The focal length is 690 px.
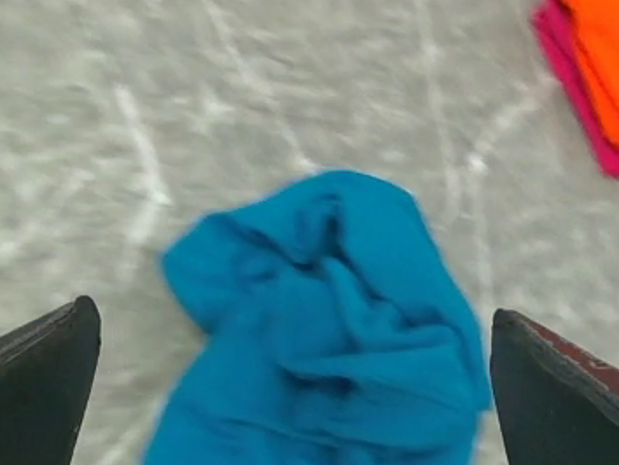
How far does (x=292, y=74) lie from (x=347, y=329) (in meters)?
0.255

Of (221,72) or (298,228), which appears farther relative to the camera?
(221,72)

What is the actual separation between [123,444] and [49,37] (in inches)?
11.76

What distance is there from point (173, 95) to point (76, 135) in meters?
0.080

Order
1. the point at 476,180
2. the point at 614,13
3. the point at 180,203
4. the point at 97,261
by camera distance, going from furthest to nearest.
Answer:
the point at 614,13, the point at 476,180, the point at 180,203, the point at 97,261

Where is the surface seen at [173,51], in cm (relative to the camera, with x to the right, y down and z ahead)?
(-10.5, -14.0, 53.1)

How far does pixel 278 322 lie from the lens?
38.7 centimetres

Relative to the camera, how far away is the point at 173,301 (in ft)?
1.453

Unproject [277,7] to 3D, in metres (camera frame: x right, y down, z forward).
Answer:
(-0.027, -0.190, 0.582)

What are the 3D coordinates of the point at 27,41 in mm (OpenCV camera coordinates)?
(-204, -138, 497)

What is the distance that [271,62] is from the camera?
21.82 inches

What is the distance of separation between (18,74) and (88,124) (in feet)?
0.202

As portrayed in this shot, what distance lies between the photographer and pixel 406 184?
1.769ft

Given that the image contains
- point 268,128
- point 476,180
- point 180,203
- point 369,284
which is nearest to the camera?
point 369,284

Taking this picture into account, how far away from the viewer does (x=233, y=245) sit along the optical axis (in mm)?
429

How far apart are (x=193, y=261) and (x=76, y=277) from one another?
0.077 metres

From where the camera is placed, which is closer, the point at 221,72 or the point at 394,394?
the point at 394,394

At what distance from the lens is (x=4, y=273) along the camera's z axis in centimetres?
42.0

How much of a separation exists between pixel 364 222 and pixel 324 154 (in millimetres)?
118

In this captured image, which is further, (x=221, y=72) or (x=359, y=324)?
(x=221, y=72)

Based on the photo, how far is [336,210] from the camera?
0.433 m

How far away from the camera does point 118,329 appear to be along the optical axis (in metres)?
0.425

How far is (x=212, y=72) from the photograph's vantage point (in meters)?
0.533
